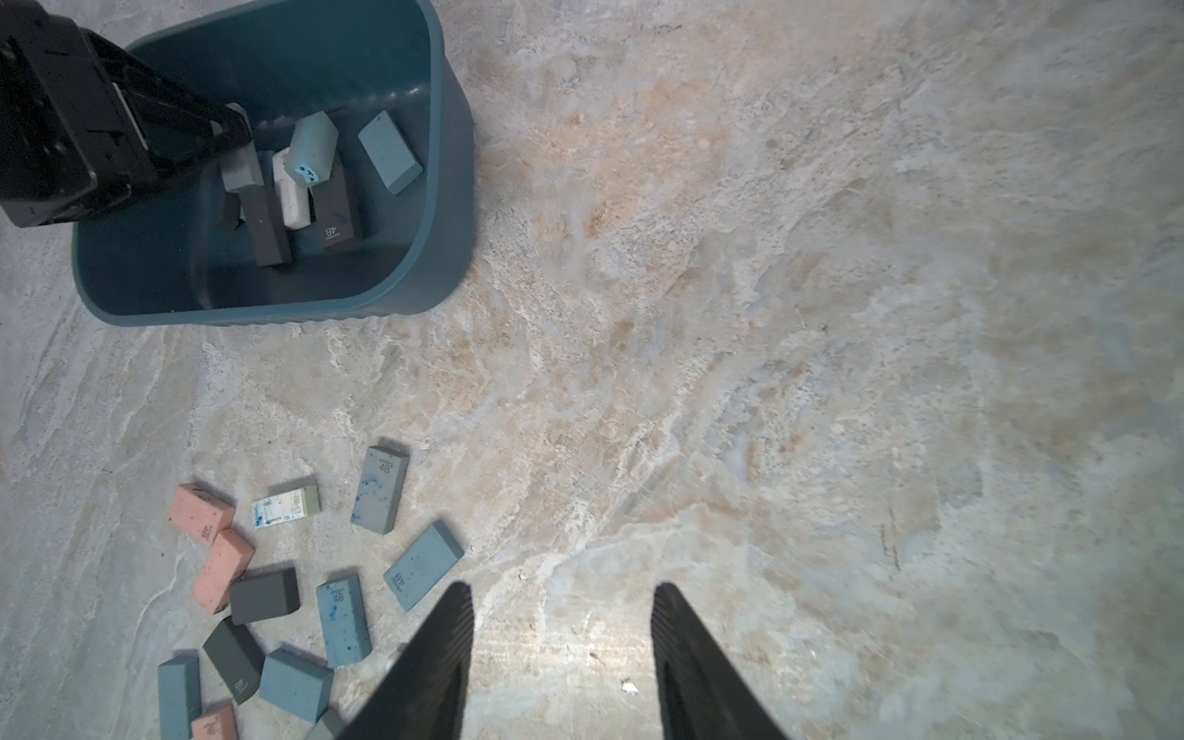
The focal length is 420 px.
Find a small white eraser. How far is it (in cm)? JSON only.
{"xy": [293, 504], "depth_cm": 26.0}
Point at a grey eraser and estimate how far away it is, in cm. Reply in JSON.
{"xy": [384, 466], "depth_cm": 24.9}
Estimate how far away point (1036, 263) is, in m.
0.19
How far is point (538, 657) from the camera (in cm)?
22.8
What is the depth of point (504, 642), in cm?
23.3
